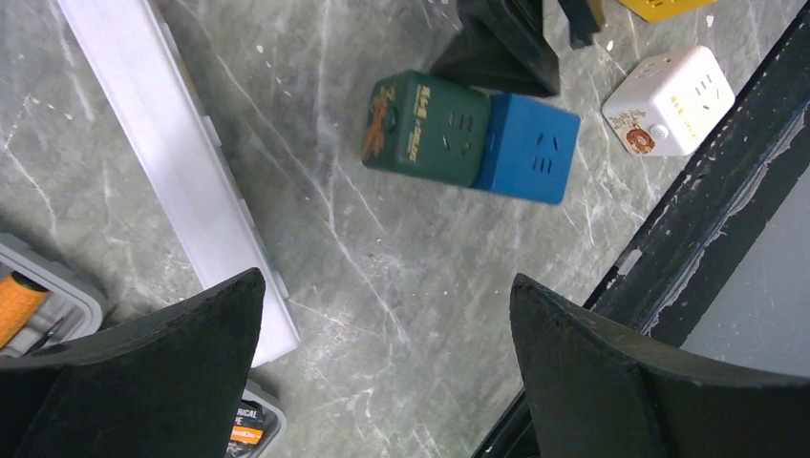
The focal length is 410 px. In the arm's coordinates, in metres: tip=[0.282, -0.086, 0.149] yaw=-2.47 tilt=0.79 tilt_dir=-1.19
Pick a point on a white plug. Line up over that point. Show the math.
White plug: pixel (671, 102)
Going straight down, the gripper lands at: (337, 229)
Gap right in the picture ~ 0.220 m
Gap up in the picture ~ 0.089 m
Picture right, in the arm's axes = (cos(yaw), sin(yaw)) = (cos(-2.47), sin(-2.47)) = (-0.783, -0.622)
Picture up, in the arm's axes = (-sin(yaw), cos(yaw)) = (0.622, -0.783)
Move = gap right * picture right + gap up * picture up = 0.220 * (-0.783, -0.622) + 0.089 * (0.622, -0.783) = (-0.117, -0.207) m
Target = tip + move = (0.282, -0.086) + (-0.117, -0.207) = (0.165, -0.293) m
Distance to move = sqrt((-0.117)**2 + (-0.207)**2) = 0.238 m
Lined up already (within 0.02 m)? 0.238 >= 0.02, so no
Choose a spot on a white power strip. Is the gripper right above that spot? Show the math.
White power strip: pixel (119, 28)
Going straight down, the gripper lands at: (337, 229)
Gap right in the picture ~ -0.097 m
Gap up in the picture ~ 0.094 m
Picture right, in the arm's axes = (cos(yaw), sin(yaw)) = (cos(-2.47), sin(-2.47)) = (-0.783, -0.622)
Picture up, in the arm's axes = (-sin(yaw), cos(yaw)) = (0.622, -0.783)
Move = gap right * picture right + gap up * picture up = -0.097 * (-0.783, -0.622) + 0.094 * (0.622, -0.783) = (0.134, -0.013) m
Target = tip + move = (0.282, -0.086) + (0.134, -0.013) = (0.416, -0.099) m
Distance to move = sqrt(0.134**2 + (-0.013)**2) = 0.135 m
Lined up (within 0.02 m)? 0.135 >= 0.02, so no
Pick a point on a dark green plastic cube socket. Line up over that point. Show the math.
Dark green plastic cube socket: pixel (429, 114)
Going straight down, the gripper lands at: (337, 229)
Gap right in the picture ~ 0.042 m
Gap up in the picture ~ 0.071 m
Picture right, in the arm's axes = (cos(yaw), sin(yaw)) = (cos(-2.47), sin(-2.47)) = (-0.783, -0.622)
Picture up, in the arm's axes = (-sin(yaw), cos(yaw)) = (0.622, -0.783)
Move = gap right * picture right + gap up * picture up = 0.042 * (-0.783, -0.622) + 0.071 * (0.622, -0.783) = (0.011, -0.082) m
Target = tip + move = (0.282, -0.086) + (0.011, -0.082) = (0.293, -0.168) m
Distance to move = sqrt(0.011**2 + (-0.082)**2) = 0.083 m
Lined up already (within 0.02 m)? 0.083 >= 0.02, so no
